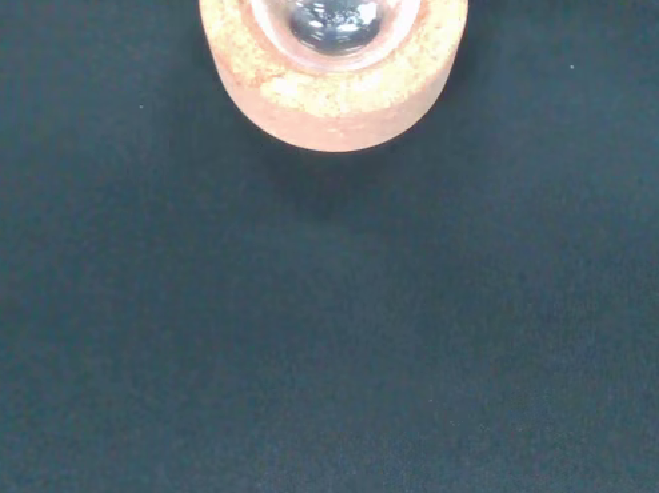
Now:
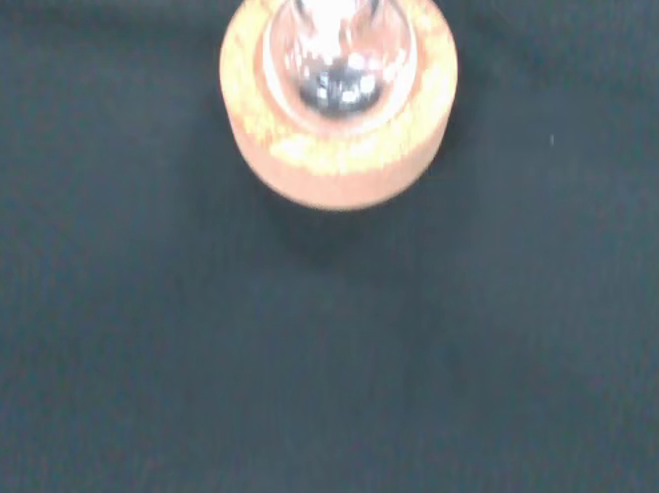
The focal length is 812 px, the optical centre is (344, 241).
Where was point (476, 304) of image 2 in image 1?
[492, 251]
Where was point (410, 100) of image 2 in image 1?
[415, 29]
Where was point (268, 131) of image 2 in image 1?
[258, 69]
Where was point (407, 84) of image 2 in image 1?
[412, 11]
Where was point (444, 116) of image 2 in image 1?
[454, 46]
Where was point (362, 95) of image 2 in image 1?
[361, 25]
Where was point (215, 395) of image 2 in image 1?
[214, 359]
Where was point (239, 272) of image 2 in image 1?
[233, 226]
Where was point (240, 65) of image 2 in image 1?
out of view
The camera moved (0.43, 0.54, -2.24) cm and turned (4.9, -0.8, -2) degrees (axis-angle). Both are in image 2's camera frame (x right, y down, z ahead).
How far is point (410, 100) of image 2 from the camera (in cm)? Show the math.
Match in image 1: (415, 29)
Lens distortion: small
Corrected for the turn = (415, 29) rotated by (-4.9, 0.8, 2) degrees = (431, 104)
Shift in x = 431 - 410 = 21 px
Pixels from centre = 431 - 344 = 87 px
Depth = (focal length * move right - pixels from centre * move ahead) / shift = (812 * 0.43 - 87 * (-2.24)) / 21 = (349.16 - (-194.88)) / 21 = 544.04 / 21 = 25.9 cm
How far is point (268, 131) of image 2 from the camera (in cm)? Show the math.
Match in image 1: (258, 69)
Lens distortion: small
Corrected for the turn = (258, 69) rotated by (-4.9, 0.8, 2) degrees = (275, 138)
Shift in x = 275 - 268 = 7 px, too small to triangulate
Estimated depth ~ 25.9 cm
